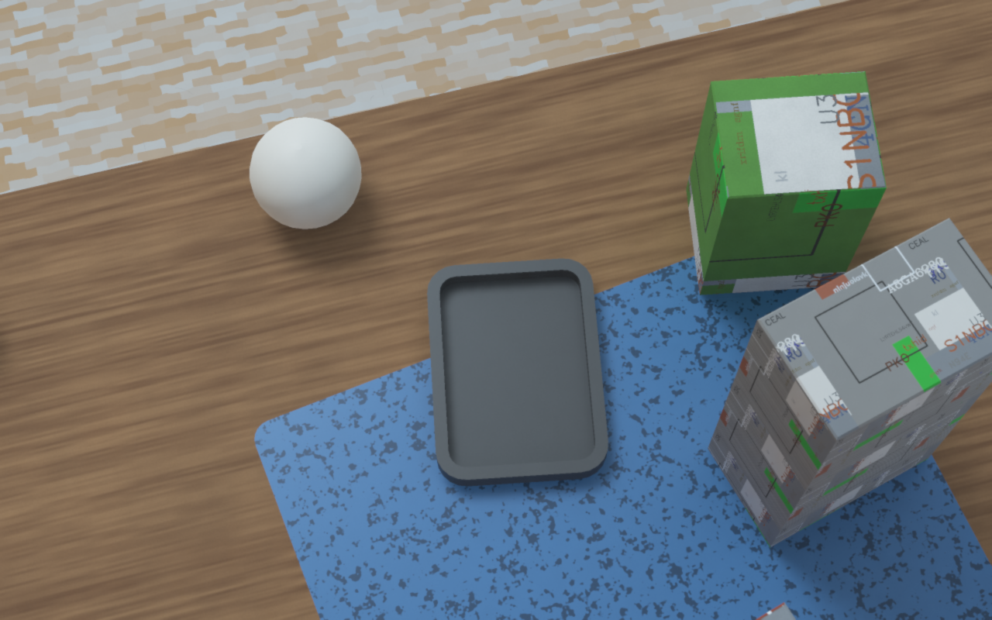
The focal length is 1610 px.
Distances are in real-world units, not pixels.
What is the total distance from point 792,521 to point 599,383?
11.9 centimetres

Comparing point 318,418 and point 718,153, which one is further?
point 318,418

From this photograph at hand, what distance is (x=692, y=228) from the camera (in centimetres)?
83.3

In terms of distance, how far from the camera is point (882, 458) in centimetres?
71.4

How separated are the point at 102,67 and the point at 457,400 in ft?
3.611

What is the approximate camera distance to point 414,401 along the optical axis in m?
0.804

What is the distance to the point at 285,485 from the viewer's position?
78.8cm

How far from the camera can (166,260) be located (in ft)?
2.737

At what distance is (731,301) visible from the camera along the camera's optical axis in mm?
823

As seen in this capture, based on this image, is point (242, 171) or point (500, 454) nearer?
point (500, 454)

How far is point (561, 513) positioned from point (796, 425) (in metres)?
0.166

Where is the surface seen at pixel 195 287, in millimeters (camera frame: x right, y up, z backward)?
(-155, 12, -829)

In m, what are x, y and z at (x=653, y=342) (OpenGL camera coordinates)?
(0.080, -0.016, -0.815)

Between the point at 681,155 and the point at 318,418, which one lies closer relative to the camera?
the point at 318,418

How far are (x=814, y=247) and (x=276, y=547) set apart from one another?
0.976ft

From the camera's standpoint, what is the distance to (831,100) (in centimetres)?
73.8

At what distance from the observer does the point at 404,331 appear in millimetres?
819

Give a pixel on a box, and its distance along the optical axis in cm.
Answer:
(856,381), 62.4 cm
